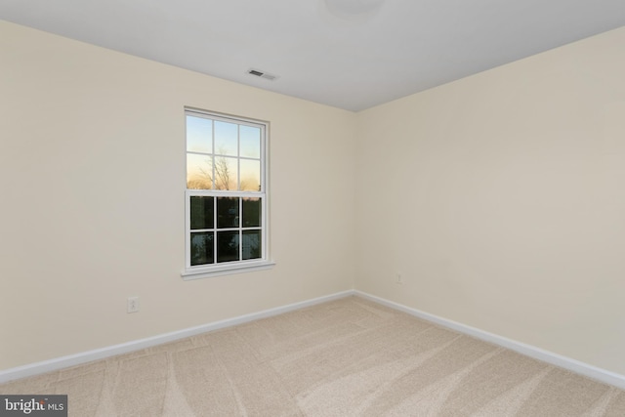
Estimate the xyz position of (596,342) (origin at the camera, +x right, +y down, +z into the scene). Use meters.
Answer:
(2.11, 0.99, 2.27)

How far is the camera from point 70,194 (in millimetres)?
2365

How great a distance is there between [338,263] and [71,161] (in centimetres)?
301

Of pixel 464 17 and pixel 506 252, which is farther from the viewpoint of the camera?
pixel 506 252

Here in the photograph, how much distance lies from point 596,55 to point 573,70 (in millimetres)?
144

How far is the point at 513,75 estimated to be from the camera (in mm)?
2645

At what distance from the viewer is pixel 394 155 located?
146 inches

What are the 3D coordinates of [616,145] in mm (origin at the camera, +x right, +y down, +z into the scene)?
(2147, -441, 2156)

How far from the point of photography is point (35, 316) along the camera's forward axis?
2.27 meters

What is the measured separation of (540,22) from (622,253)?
1.69m

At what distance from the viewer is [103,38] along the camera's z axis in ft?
7.59

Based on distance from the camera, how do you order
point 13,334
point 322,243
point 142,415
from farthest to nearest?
point 322,243
point 13,334
point 142,415

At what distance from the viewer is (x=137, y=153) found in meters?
2.64

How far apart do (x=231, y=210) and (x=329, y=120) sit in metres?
1.72

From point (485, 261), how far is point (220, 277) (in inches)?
102

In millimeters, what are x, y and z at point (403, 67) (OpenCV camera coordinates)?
(829, -1277, 2775)

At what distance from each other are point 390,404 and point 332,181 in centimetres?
262

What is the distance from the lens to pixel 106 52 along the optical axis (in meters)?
2.47

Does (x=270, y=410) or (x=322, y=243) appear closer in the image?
(x=270, y=410)

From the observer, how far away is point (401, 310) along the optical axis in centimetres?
359

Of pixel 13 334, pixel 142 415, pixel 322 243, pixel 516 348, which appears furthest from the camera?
pixel 322 243

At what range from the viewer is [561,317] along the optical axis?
2432 mm

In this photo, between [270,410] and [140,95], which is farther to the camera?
[140,95]
